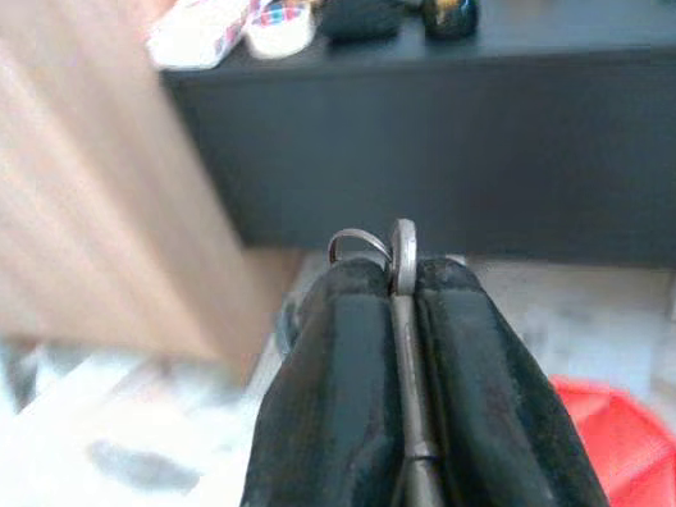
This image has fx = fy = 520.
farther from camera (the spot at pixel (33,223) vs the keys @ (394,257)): the spot at pixel (33,223)
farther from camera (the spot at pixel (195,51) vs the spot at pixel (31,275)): the spot at pixel (31,275)
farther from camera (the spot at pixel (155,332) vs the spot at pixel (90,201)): the spot at pixel (155,332)
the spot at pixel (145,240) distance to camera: 74 cm
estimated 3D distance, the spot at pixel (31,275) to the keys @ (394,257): 97 cm
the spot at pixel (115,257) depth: 79 cm
